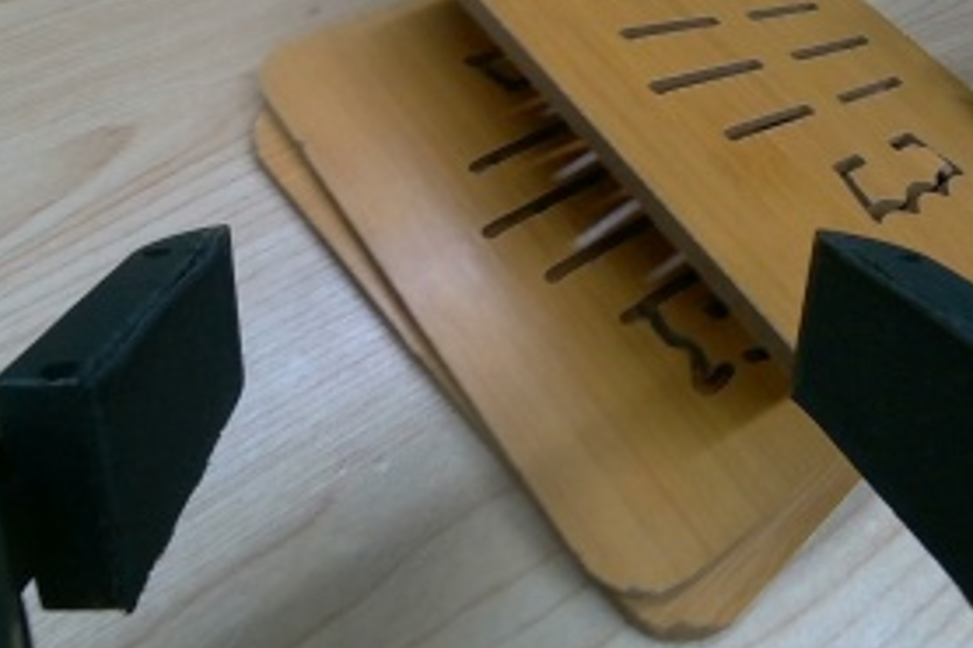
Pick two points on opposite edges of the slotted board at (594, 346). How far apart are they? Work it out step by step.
True size ≈ 13.7 cm
Edge pixels: (360, 22), (737, 545)
Size in the image = sqrt((737 - 360)^2 + (545 - 22)^2) = 645 px
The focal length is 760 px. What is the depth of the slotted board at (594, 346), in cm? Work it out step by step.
Depth = focal length * true size / size in the image = 760 * 13.7 / 645 = 16.1 cm
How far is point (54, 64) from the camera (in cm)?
17.8
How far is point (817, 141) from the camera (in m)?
0.162
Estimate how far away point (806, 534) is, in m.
0.138
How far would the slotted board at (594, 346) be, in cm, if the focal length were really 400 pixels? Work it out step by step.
Depth = focal length * true size / size in the image = 400 * 13.7 / 645 = 8.5 cm
